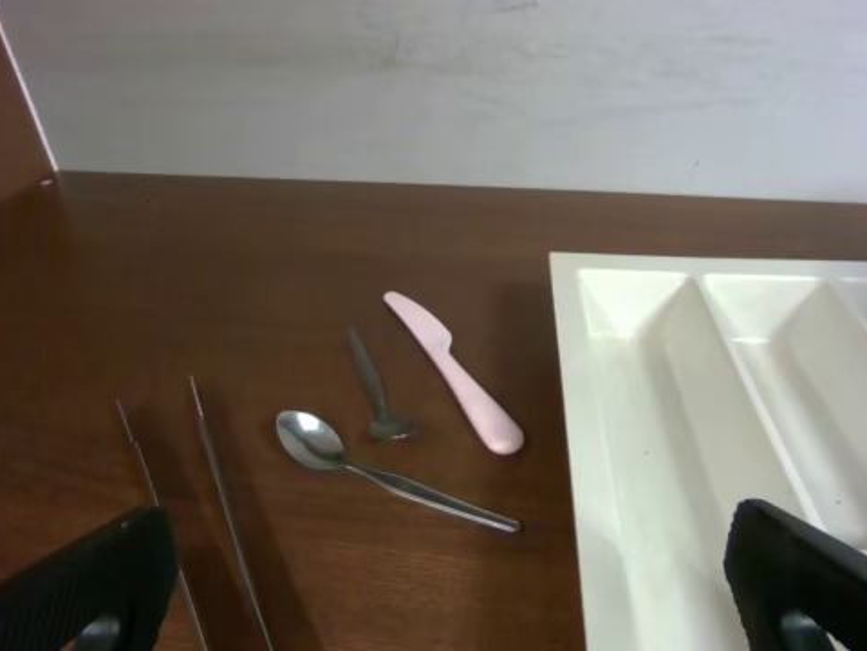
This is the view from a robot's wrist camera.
(1) Would the tray located at x=745, y=395 be left of centre in a horizontally flipped copy of this image?
Solution: Yes
(2) Which side of the photo is the thin metal utensil located at x=141, y=463 not on, left or right?
Solution: Right
(3) If the picture were rotated 270 degrees clockwise, would the spoon located at x=311, y=442 appear below or above the thin metal utensil located at x=141, y=463?
Solution: Above
